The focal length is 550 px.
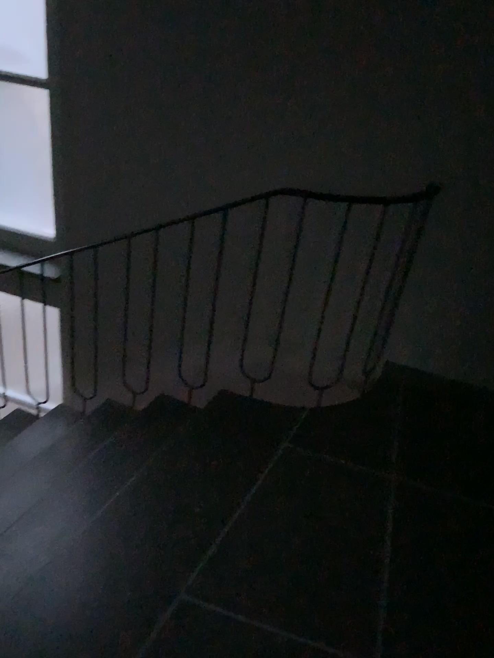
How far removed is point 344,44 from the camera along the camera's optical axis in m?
2.06

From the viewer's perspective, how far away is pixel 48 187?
3.09 metres

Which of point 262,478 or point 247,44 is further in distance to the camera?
point 247,44

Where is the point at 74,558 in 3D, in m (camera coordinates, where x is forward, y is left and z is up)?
(1.56, 0.49, -0.67)

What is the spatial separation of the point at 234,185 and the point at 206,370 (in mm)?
862

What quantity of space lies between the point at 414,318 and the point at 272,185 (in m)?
0.87

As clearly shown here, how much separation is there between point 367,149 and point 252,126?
19.5 inches

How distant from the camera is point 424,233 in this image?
2.27 metres

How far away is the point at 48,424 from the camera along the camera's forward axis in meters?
2.70

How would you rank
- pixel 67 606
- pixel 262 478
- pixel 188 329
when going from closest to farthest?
pixel 67 606 < pixel 262 478 < pixel 188 329

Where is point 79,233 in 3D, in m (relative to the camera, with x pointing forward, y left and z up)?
(2.86, 0.87, 0.46)

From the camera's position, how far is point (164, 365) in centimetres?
297

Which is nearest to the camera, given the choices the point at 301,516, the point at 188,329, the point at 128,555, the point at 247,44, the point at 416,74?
the point at 128,555

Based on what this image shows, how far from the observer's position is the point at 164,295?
2771mm

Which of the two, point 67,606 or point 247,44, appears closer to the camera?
point 67,606

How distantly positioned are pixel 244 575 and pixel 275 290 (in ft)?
4.29

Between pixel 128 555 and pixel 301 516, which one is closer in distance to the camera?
pixel 128 555

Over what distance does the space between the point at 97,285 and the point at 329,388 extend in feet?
4.40

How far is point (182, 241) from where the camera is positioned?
8.62ft

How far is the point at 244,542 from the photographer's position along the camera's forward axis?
5.47ft

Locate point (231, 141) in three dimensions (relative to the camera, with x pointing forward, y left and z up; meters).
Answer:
(2.37, 0.06, 0.78)

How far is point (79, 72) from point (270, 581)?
7.34 ft

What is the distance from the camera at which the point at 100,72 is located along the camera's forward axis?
7.94 ft
